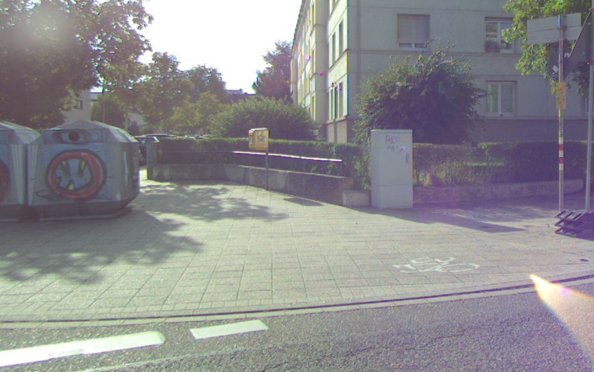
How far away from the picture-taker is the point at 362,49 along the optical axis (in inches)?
1117

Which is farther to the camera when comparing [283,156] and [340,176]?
[283,156]

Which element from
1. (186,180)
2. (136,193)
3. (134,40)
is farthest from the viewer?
(134,40)

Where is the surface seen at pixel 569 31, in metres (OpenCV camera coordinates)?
(4.23, -2.28, 8.95)

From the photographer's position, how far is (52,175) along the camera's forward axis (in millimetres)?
10831

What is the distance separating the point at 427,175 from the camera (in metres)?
12.7

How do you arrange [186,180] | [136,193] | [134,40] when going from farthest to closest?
[134,40] > [186,180] > [136,193]

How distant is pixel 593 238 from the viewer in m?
7.73

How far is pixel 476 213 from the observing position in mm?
10269

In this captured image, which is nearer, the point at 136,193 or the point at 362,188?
the point at 362,188

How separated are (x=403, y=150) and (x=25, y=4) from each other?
13550 mm

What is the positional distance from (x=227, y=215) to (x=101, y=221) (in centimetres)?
185

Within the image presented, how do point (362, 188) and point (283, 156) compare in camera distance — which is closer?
point (362, 188)

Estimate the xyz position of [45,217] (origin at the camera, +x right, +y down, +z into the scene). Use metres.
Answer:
(-3.89, 0.44, 10.36)

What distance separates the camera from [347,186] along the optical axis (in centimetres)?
1168

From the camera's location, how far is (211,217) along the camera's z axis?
9.89 m

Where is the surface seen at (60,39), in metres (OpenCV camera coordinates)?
(-7.39, -4.49, 20.16)

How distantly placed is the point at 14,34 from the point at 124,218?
37.8ft

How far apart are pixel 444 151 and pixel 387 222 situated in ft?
15.0

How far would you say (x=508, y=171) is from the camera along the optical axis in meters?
13.7

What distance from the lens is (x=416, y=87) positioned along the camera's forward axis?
1696cm

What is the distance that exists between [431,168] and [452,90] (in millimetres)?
4499

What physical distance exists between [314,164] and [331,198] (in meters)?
1.52
